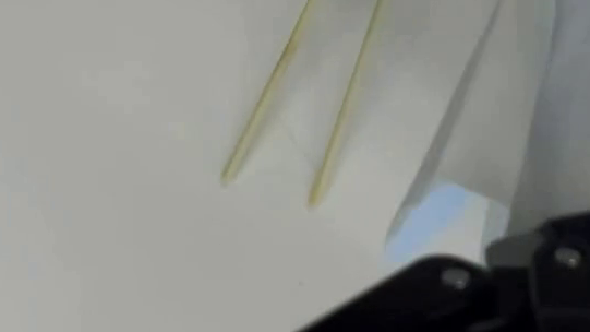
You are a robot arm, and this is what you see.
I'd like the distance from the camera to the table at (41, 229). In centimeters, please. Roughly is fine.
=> 37 centimetres
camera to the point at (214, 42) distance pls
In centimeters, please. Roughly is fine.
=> 38 centimetres
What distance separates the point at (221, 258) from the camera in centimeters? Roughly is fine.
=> 37 centimetres
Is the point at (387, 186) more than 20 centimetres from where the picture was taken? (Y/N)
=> Y
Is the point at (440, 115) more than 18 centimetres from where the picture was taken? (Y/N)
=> Y
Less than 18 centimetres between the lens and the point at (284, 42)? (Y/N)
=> N
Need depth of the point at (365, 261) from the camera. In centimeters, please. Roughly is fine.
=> 37 centimetres
